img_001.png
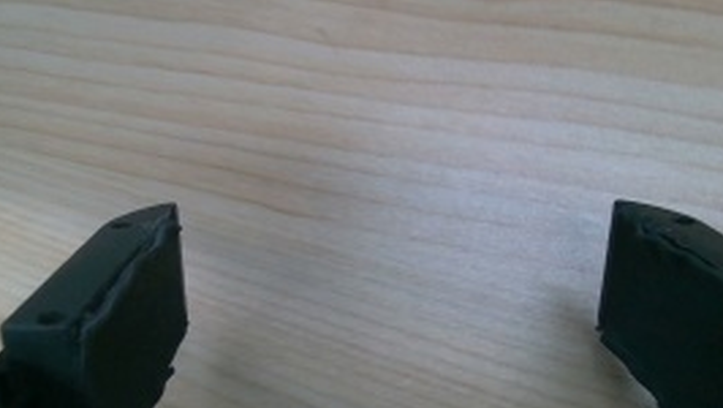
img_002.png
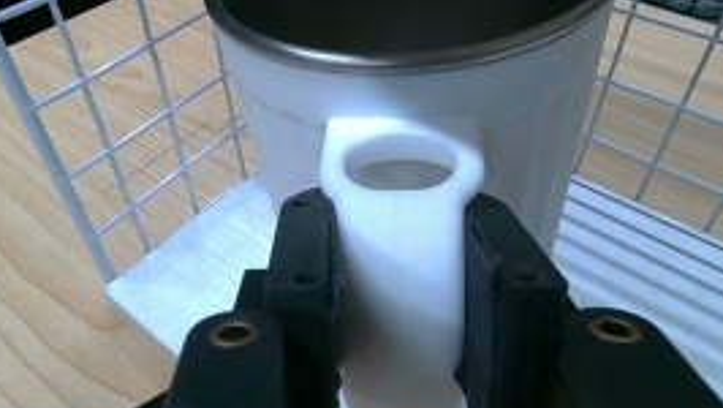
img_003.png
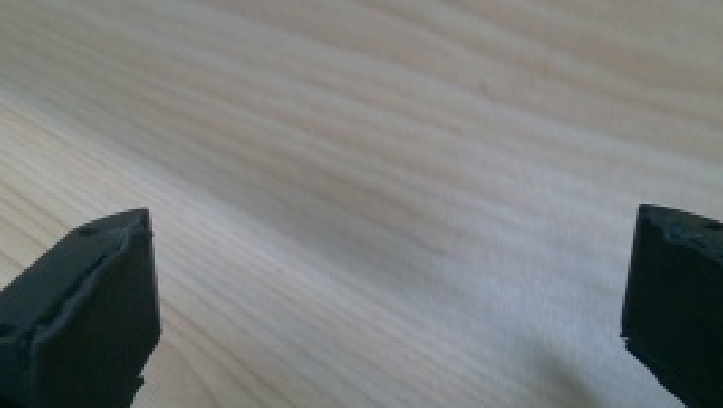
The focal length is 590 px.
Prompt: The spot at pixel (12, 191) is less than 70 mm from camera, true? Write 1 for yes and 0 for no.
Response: 0

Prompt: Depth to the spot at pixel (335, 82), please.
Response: approximately 158 mm

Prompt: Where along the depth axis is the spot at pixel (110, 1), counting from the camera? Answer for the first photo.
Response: approximately 156 mm

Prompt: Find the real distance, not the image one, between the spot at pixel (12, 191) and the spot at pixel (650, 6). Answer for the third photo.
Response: approximately 179 mm

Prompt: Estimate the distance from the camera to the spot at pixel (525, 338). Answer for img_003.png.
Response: approximately 124 mm

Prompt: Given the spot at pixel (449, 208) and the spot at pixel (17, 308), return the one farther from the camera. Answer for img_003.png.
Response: the spot at pixel (449, 208)

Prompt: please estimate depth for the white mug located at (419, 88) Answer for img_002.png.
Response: approximately 81 mm

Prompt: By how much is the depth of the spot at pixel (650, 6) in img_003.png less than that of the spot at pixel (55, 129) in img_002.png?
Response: 118 mm

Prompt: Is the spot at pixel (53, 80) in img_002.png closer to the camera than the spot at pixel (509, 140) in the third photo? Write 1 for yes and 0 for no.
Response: 0

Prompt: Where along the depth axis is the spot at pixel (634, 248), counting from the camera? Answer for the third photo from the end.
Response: approximately 84 mm

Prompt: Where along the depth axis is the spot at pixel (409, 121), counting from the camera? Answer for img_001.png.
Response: approximately 136 mm

